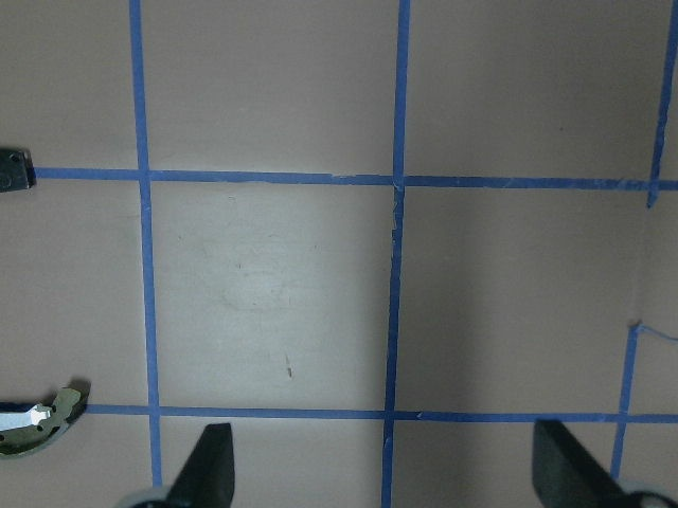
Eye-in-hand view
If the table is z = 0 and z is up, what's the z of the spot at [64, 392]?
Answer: Its height is 20 millimeters.
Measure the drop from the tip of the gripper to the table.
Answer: The tips are 321 millimeters up.
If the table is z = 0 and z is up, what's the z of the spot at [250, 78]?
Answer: Its height is 0 millimeters.
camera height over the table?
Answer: It's 469 millimeters up.
